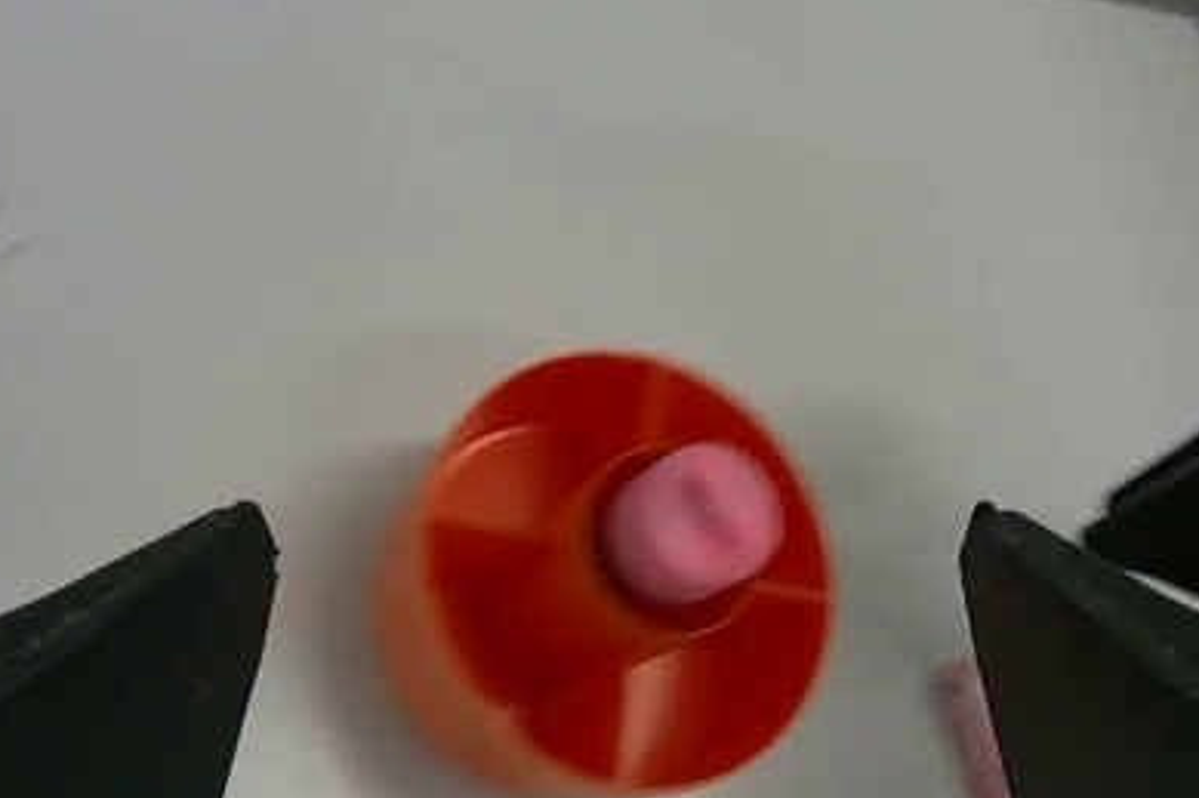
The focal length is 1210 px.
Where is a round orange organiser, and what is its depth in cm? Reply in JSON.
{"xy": [605, 565], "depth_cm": 36.2}
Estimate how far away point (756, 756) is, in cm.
39.0
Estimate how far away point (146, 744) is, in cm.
11.5
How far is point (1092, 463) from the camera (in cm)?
63.8
